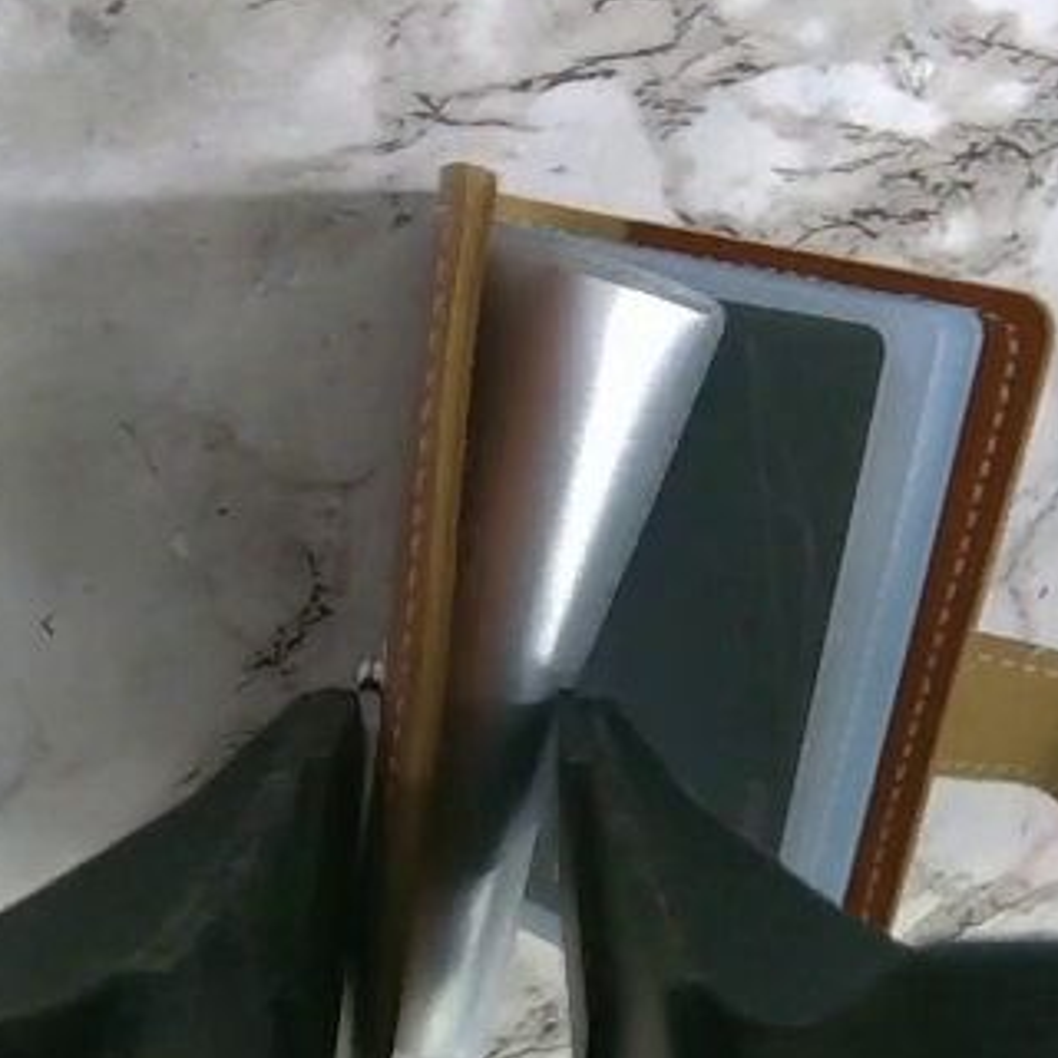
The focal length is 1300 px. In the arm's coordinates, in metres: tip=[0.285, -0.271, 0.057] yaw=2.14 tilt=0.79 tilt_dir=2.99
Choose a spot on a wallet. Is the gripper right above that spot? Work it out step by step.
Wallet: pixel (788, 643)
Where the gripper would land: (458, 726)
Gap right in the image ≈ 0.033 m
Gap up in the image ≈ 0.009 m
Image right, in the arm's axes = (cos(yaw), sin(yaw)) = (cos(2.14), sin(2.14)) = (-0.539, 0.842)
Image up, in the arm's axes = (-sin(yaw), cos(yaw)) = (-0.842, -0.539)
Move = gap right × image right + gap up × image up = 0.033 × (-0.539, 0.842) + 0.009 × (-0.842, -0.539) = (-0.025, 0.023) m
New position = tip + move = (0.285, -0.271) + (-0.025, 0.023) = (0.260, -0.248) m
Length of the move = √((-0.025)² + 0.023²) = 0.034 m
Lined up (within 0.02 m)? 0.034 ≥ 0.02, so no
